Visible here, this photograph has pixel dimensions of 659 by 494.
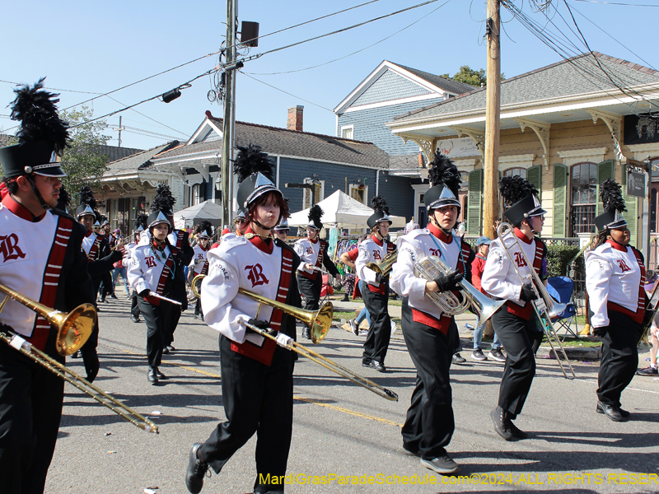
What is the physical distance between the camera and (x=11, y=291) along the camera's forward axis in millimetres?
3032

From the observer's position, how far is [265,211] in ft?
12.2

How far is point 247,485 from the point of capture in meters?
4.14

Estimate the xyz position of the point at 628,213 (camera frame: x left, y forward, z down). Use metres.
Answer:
(-7.96, 15.80, -0.89)

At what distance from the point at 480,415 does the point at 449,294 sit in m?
1.97

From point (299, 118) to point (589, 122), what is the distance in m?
18.2

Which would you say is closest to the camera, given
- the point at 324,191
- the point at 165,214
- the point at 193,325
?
the point at 165,214

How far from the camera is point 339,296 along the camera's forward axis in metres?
18.4

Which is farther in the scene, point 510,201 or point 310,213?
point 310,213

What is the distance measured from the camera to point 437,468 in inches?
171

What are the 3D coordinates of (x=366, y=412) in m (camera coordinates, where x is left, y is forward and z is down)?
(-0.38, 6.00, 1.68)

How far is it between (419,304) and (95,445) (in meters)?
2.95

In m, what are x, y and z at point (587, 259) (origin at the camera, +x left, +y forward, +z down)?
(-2.66, 6.12, 0.13)

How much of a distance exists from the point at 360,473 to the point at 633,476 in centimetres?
200

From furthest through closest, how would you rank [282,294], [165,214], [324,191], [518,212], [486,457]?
[324,191] > [165,214] > [518,212] > [486,457] > [282,294]

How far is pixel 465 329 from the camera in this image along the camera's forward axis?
12.1 meters

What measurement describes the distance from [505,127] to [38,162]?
16.4m

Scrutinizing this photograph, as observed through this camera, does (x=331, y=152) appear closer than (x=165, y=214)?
No

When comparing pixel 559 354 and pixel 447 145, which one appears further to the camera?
pixel 447 145

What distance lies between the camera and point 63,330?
2.90 meters

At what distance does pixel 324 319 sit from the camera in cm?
353

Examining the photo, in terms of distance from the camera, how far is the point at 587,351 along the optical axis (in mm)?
9451

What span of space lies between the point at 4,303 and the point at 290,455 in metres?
2.51
